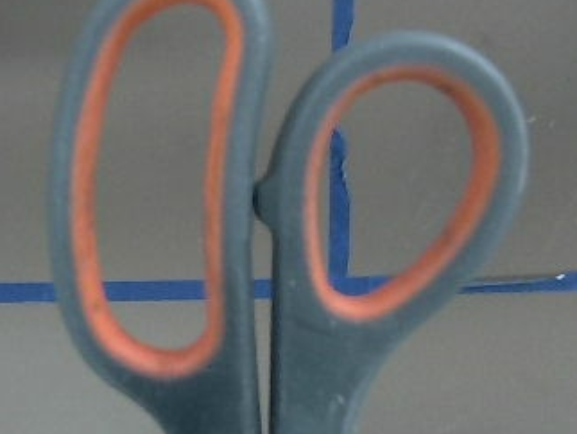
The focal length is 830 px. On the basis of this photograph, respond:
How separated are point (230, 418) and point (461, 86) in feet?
0.40

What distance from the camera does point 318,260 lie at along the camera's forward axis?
0.455 ft

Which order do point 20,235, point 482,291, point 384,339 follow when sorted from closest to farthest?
point 384,339
point 20,235
point 482,291

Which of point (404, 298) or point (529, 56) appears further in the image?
point (529, 56)

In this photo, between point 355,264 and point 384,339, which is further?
point 355,264

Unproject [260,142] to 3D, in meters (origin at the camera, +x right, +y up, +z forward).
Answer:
(-0.013, 0.034, 0.386)

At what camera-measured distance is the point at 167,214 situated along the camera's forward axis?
0.39 metres

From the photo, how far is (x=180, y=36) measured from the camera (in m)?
0.38

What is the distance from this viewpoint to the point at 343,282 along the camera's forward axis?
405mm

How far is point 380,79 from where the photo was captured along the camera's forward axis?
0.14 m

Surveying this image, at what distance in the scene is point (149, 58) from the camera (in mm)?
379

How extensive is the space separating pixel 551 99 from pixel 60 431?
0.28 m

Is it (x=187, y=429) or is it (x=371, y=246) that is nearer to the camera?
(x=187, y=429)

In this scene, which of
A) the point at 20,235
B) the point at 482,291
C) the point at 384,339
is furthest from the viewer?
the point at 482,291

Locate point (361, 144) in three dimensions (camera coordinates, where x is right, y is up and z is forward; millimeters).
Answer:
(33, 34, 397)

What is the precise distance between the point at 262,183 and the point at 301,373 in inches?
1.27

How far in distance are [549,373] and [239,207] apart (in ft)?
1.07

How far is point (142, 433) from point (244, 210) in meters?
0.29

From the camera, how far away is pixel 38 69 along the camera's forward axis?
374 millimetres

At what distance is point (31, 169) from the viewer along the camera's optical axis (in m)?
0.38

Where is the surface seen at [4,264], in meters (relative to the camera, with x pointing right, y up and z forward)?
(-0.134, -0.022, 0.383)

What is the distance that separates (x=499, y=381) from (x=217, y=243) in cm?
31.6

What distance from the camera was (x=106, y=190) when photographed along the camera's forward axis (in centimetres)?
38.5
